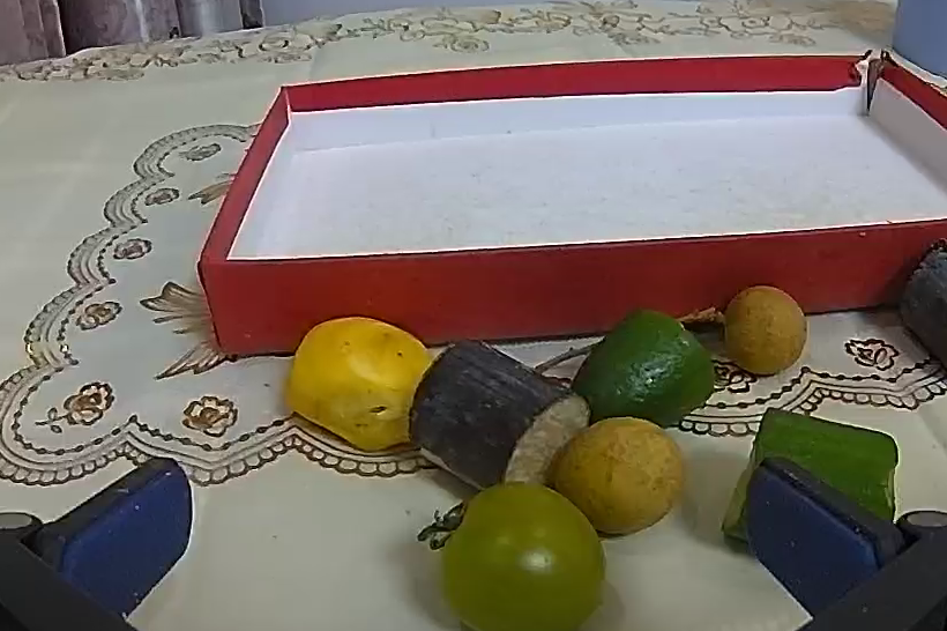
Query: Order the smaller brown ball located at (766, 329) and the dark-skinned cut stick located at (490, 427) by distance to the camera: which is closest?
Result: dark-skinned cut stick
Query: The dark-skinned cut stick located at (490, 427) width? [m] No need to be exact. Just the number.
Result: 0.04
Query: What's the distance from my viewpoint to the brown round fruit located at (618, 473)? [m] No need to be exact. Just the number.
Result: 0.20
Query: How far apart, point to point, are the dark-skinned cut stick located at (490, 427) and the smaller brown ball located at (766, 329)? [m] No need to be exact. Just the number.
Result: 0.10
